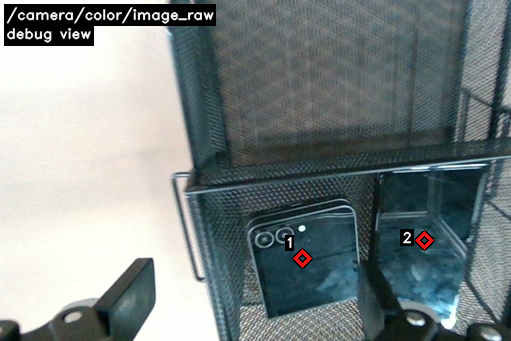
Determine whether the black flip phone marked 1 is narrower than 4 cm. No.
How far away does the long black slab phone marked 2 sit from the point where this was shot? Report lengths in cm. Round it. 24
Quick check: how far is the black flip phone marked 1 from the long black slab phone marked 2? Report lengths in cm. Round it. 9
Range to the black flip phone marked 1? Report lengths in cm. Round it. 23
